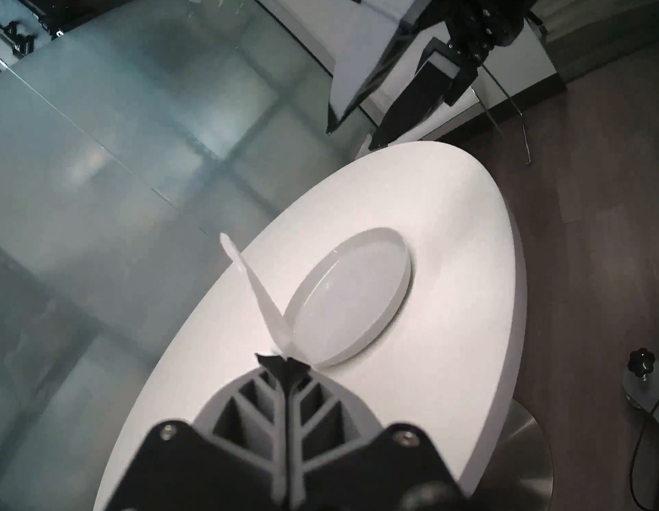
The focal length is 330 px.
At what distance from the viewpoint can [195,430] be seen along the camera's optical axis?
0.072 metres

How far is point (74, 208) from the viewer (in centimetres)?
87.4

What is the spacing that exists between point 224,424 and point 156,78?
1451mm

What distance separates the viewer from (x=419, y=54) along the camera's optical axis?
5.376ft

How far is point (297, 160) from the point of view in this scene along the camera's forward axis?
5.082 feet

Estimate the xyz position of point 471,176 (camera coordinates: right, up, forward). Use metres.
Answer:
(0.156, 0.087, 0.373)

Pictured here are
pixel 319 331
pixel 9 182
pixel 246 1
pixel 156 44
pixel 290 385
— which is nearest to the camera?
pixel 290 385

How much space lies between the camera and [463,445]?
18.5 cm

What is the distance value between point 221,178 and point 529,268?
3.768 ft

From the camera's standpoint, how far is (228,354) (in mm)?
521

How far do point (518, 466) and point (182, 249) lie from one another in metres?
1.147

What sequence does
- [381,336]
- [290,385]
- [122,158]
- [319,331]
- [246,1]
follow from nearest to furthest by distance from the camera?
[290,385], [381,336], [319,331], [122,158], [246,1]

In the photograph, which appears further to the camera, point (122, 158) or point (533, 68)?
point (533, 68)

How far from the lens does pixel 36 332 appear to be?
2.404 feet

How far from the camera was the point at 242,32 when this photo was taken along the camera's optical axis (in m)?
1.556

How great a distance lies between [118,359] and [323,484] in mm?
1036

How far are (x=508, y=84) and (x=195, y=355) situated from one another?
200.3 centimetres

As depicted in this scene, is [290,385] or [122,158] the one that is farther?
[122,158]

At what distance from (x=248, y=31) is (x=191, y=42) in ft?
1.244

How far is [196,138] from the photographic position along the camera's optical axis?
1.218 meters

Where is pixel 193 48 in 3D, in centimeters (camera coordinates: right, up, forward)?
(-56.7, 90.2, 132.4)

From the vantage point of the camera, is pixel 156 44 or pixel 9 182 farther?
pixel 156 44

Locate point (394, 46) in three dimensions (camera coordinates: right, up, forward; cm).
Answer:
(3.4, 10.4, 16.3)
